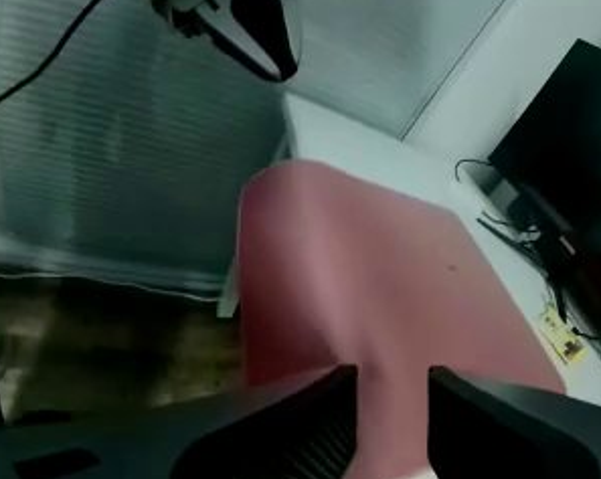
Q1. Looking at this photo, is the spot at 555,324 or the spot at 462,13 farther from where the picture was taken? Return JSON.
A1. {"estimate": "spot at 462,13"}

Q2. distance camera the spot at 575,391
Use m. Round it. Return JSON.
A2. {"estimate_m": 0.30}

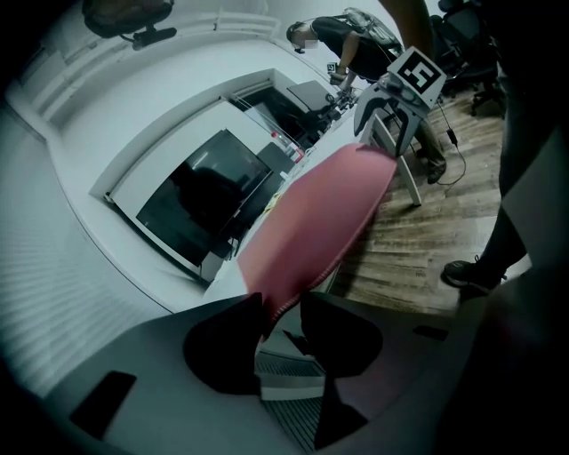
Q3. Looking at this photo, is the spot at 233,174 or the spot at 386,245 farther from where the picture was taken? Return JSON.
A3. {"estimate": "spot at 386,245"}

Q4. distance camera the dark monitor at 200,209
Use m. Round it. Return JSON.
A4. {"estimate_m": 0.55}

